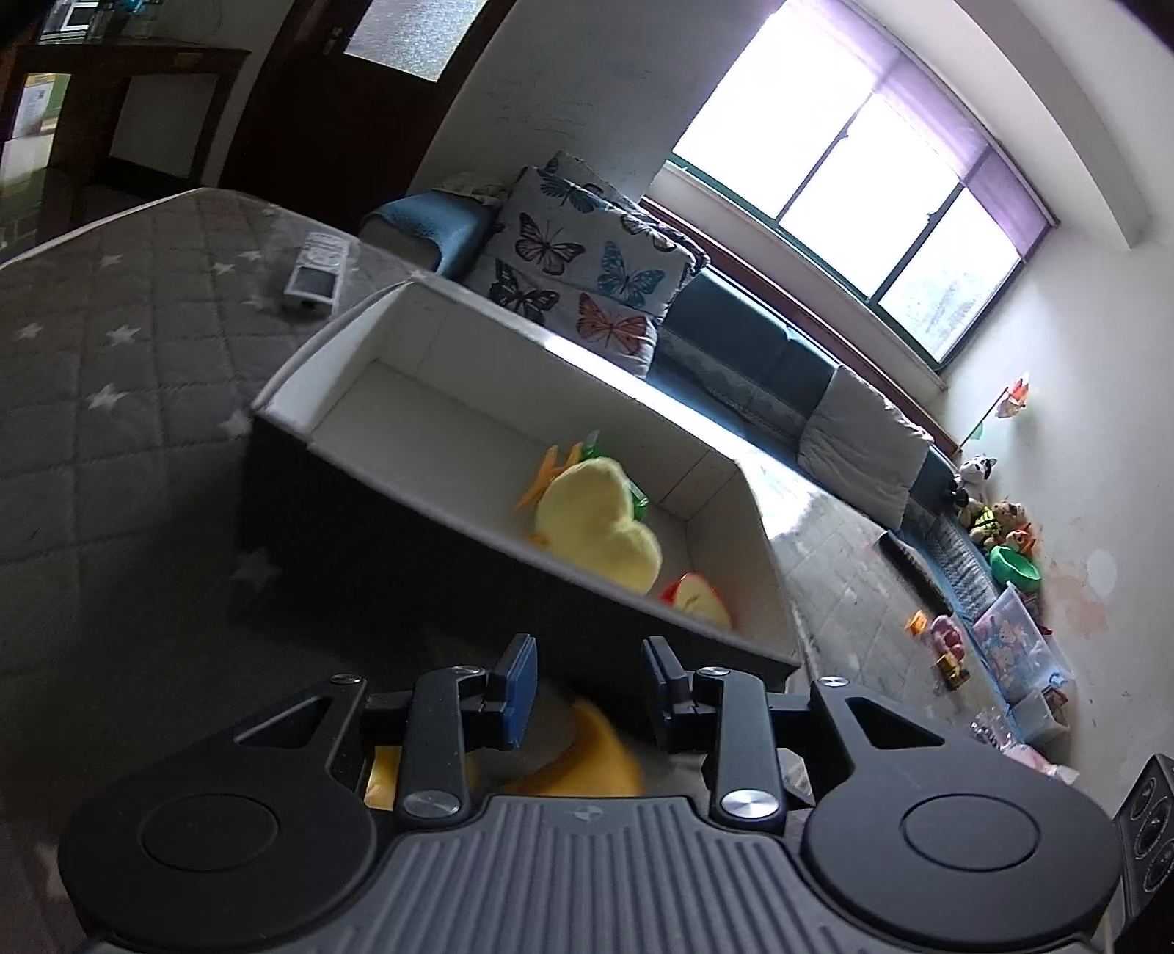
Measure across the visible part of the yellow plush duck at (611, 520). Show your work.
Physical span ≈ 6.5 cm
Edges: (545, 492), (658, 541)
Apparent span = sqrt((658 - 545)^2 + (541 - 492)^2) = 123 px
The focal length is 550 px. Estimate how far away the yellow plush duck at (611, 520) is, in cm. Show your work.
Depth = focal length * physical span / apparent span = 550 * 6.5 / 123 = 29.1 cm
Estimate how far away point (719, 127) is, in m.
2.073
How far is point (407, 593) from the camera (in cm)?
22.6
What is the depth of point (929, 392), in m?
2.643
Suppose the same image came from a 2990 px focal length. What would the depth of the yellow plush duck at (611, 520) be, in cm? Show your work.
Depth = focal length * physical span / apparent span = 2990 * 6.5 / 123 = 158.0 cm
